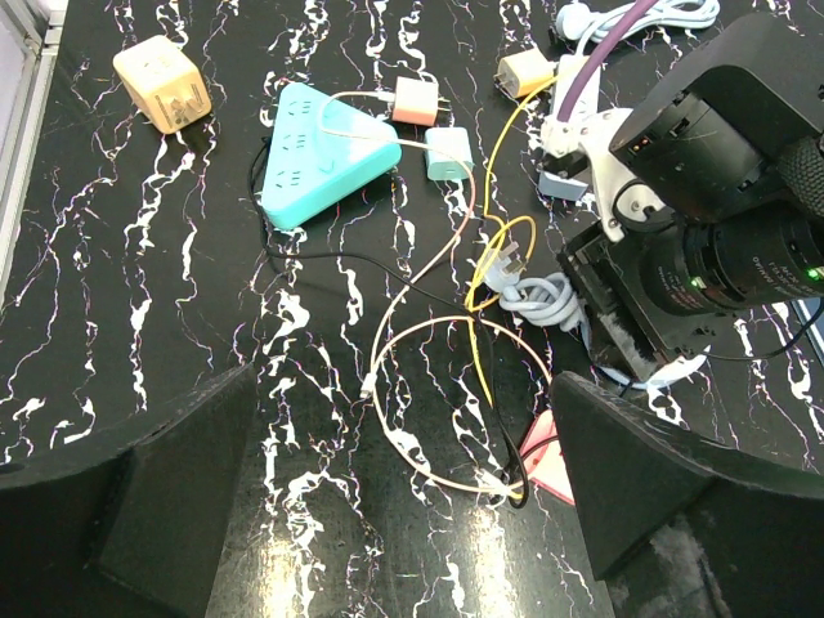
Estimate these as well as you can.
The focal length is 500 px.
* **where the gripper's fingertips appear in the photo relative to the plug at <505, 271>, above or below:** below
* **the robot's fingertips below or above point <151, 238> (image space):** below
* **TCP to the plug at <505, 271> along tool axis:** 8.6 inches
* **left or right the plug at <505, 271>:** right
